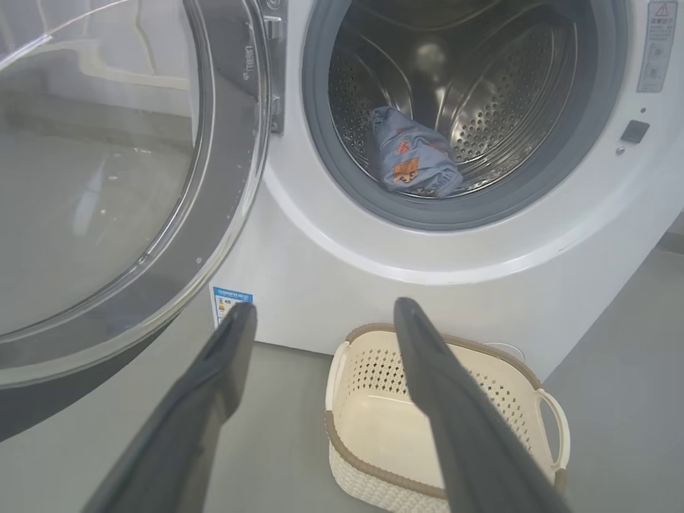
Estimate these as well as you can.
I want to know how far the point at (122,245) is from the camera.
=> 255 mm.
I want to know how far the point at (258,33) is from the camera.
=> 294 mm.
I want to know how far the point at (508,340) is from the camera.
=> 522 mm.
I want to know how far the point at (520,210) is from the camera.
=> 423 mm.
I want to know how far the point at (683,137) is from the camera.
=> 335 mm.
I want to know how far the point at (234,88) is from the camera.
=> 282 mm.
